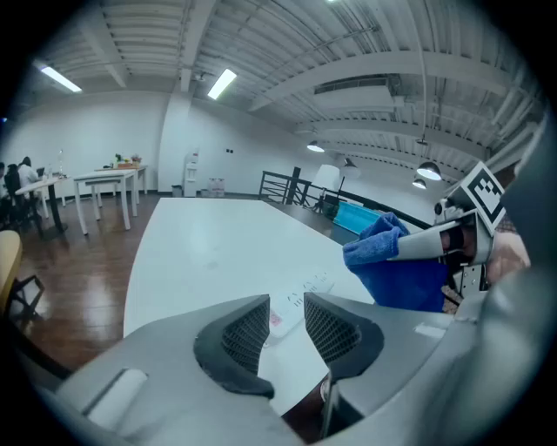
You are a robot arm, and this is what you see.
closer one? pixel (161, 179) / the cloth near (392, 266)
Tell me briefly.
The cloth near (392, 266) is the nearer one.
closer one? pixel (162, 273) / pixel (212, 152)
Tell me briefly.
Pixel (162, 273) is the nearer one.
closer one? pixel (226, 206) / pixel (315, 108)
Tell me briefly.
Pixel (226, 206) is the nearer one.
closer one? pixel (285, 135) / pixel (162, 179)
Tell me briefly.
Pixel (162, 179) is the nearer one.
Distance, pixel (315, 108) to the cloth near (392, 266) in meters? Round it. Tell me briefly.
I get 4.1 m.
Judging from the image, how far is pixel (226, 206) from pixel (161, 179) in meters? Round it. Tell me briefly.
Close to 3.7 m.
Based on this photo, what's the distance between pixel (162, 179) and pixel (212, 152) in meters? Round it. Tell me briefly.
1.6 m or so.
